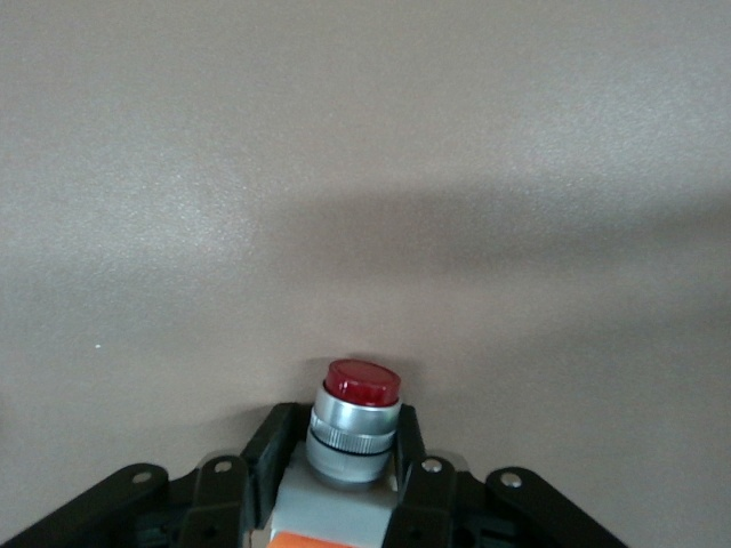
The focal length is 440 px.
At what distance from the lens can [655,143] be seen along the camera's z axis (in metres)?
0.148

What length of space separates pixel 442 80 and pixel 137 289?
0.123 meters

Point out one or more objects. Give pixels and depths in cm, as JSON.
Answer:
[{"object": "red button", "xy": [356, 425], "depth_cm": 13.1}]

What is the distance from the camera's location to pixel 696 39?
0.144 m

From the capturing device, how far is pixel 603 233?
0.152m

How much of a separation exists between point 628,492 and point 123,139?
0.717 ft

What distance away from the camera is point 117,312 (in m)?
0.150

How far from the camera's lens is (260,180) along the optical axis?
0.478ft

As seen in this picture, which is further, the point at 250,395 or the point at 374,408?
the point at 250,395

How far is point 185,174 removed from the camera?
145mm

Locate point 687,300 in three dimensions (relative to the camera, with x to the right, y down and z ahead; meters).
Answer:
(0.113, 0.008, 0.156)

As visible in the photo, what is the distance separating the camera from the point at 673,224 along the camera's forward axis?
152 millimetres

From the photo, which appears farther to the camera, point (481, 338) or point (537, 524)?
point (481, 338)

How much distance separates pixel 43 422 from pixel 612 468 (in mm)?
206

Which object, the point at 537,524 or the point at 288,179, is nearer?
the point at 537,524

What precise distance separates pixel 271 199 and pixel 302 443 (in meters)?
0.084

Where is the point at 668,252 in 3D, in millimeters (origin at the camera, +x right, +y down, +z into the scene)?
(105, -9, 153)

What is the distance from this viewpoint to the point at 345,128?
0.474 feet
